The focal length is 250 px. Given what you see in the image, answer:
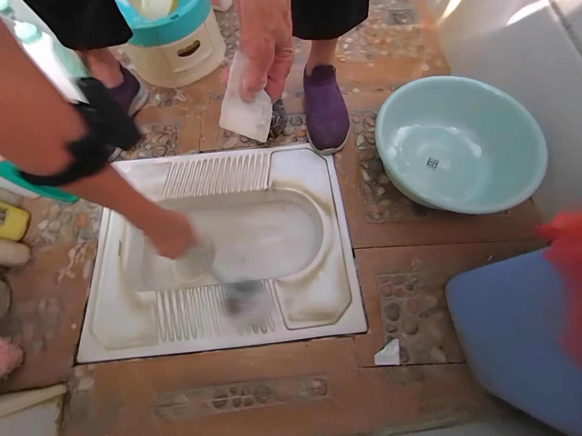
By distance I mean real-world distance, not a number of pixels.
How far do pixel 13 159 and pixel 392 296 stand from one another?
1.681ft

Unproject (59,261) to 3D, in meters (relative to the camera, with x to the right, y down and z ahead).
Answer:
(-0.470, 0.089, 0.504)

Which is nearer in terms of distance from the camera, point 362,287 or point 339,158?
point 362,287

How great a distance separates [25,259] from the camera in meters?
0.50

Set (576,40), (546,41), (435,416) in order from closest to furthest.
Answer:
1. (435,416)
2. (576,40)
3. (546,41)

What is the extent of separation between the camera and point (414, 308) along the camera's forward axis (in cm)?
44.7

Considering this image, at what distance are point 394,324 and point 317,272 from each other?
161mm

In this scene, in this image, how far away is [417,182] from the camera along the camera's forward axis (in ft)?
1.78

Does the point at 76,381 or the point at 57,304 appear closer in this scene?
the point at 76,381

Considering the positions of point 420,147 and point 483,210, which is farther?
point 420,147

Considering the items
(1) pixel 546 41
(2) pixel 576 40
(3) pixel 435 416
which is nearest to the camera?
(3) pixel 435 416

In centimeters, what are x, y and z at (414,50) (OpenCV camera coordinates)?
(38.4, -52.0, 77.1)

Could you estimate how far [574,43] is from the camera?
1.429 ft

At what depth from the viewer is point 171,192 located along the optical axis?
0.55 m

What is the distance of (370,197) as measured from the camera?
0.53m

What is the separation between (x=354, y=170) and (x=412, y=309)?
301 millimetres

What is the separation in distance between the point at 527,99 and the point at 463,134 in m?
0.13

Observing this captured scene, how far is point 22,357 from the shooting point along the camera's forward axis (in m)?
0.43

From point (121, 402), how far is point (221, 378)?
0.541 feet

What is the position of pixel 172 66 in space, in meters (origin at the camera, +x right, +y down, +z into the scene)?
(-0.341, -0.435, 0.713)

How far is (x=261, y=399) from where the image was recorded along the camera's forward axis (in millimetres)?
410

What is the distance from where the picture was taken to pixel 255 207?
65.3cm

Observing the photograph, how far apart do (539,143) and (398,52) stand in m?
0.51
